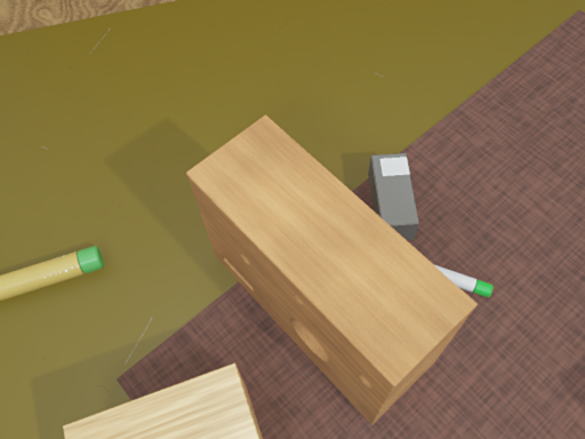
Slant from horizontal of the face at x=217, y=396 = 0°
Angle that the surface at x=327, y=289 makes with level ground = 0°
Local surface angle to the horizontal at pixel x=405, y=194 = 0°
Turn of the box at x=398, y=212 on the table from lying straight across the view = 86°
